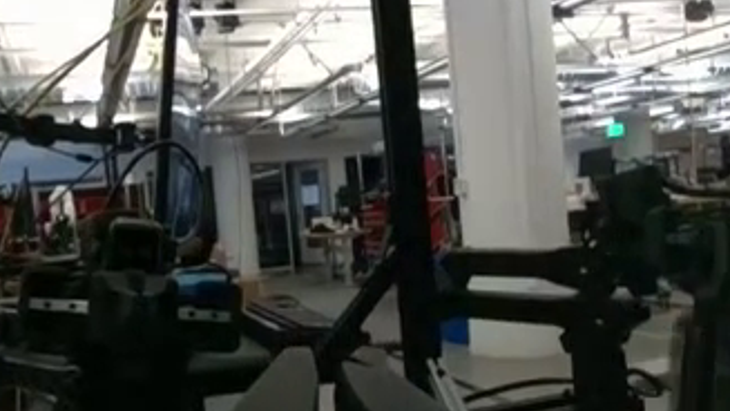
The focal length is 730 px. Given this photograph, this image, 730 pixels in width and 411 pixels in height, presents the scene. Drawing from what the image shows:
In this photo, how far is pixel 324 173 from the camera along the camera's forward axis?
4.85 meters

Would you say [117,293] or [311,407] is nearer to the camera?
[311,407]

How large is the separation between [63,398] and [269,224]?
4073 millimetres

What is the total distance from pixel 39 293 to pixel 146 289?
95 millimetres

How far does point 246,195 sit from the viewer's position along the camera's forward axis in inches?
186.05

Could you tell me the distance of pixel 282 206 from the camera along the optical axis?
188.24 inches

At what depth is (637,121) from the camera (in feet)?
17.09

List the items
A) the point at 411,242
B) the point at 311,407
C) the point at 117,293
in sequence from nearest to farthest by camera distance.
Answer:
the point at 311,407, the point at 117,293, the point at 411,242

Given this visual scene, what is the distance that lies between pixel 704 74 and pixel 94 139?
4.92m

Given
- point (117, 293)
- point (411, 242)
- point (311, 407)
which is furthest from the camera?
point (411, 242)

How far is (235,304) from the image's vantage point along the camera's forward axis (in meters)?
0.63

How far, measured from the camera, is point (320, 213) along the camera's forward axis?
4834mm

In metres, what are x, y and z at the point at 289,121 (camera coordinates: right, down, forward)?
(-0.517, -0.549, 4.802)

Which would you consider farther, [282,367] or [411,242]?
[411,242]

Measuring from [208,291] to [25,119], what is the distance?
0.71 meters

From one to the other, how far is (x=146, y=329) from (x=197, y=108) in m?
4.24

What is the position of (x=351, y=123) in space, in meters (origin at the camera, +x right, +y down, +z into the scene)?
(-0.110, -0.536, 4.894)

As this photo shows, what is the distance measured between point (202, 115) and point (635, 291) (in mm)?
4111

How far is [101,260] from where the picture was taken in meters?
0.65

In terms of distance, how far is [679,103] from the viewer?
526.4cm

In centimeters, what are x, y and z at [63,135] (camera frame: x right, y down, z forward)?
(-51.4, -12.1, 118.2)

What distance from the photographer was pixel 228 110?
4.71 m
